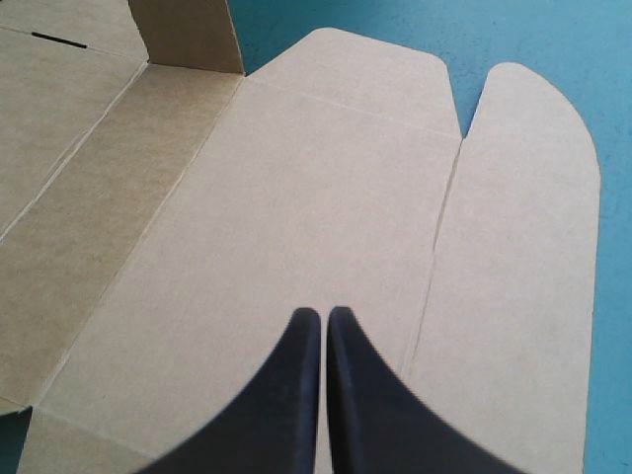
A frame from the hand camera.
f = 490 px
**Question:** Which is nearer to the camera, would you say: point <525, 443> or point <324, 260>?
**Answer:** Point <525, 443>.

**Question:** Depth to point <370, 162>, please. [meters]
**Answer:** 0.367 m.

**Question:** Which is closest to the camera between point <450, 232> and point <74, 446>?
**Answer:** Point <74, 446>.

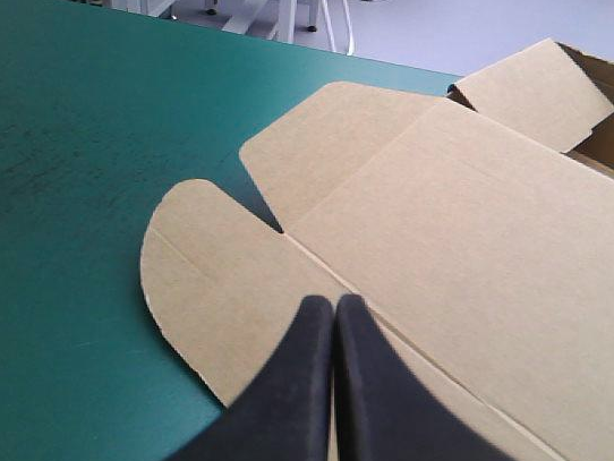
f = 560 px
**Question:** Which is nearer to the camera, would you say: point <407, 165> or point <107, 401>?
**Answer:** Point <107, 401>.

**Question:** Depth to point <461, 34>, please. [meters]
**Answer:** 2.589 m.

**Question:** Which is closest to the camera between point <421, 246> and point <275, 142>?
**Answer:** Point <421, 246>.

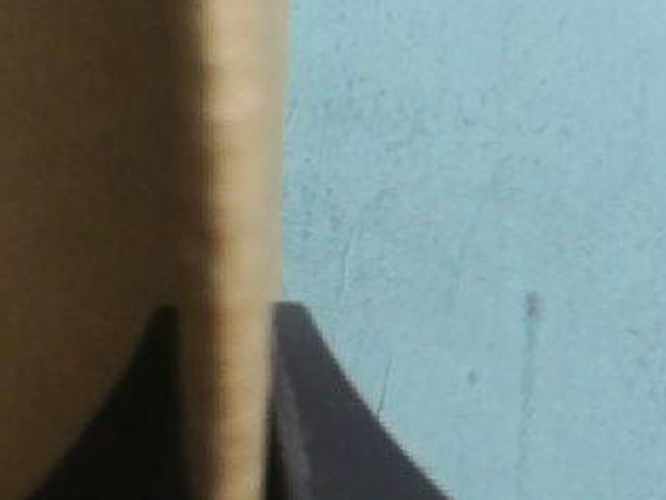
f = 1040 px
**Question:** Which is nearer to the camera, would you say: point <140, 425> or point <601, 152>?
**Answer:** Point <140, 425>.

**Question:** Depth to point <599, 228>, please. [meters]
**Answer:** 0.432 m.

**Question:** Which is closest to the camera between point <559, 186> and point <192, 439>?
**Answer:** Point <192, 439>.

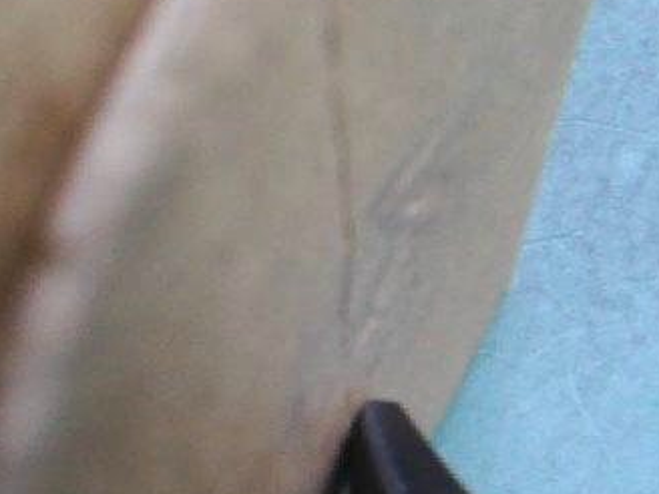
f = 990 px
**Question:** Which is nearer to the camera, would you say: point <647, 193> or point <408, 450>?
**Answer:** Point <408, 450>.

**Question:** Depth to point <617, 137>, please. [meters]
**Answer:** 0.240 m.

